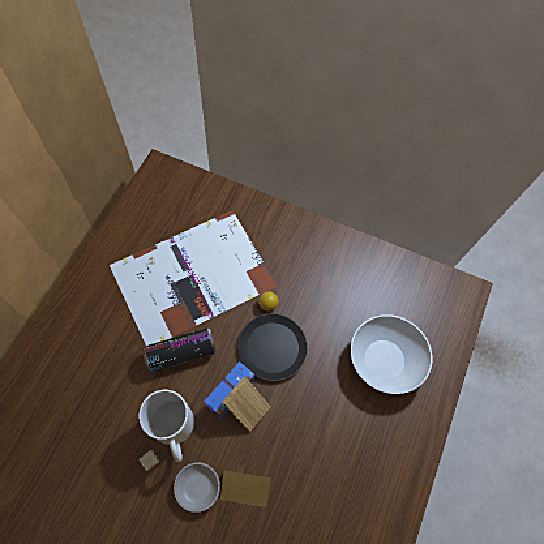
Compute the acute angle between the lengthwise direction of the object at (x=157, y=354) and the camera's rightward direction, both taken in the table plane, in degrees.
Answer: 18
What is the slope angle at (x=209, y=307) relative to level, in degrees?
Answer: 0
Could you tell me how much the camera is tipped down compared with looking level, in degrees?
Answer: 65
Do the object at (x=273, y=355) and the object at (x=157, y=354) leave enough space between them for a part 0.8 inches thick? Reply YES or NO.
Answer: YES
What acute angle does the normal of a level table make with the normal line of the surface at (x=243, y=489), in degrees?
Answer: 38
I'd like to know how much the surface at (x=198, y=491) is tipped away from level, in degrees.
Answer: 0
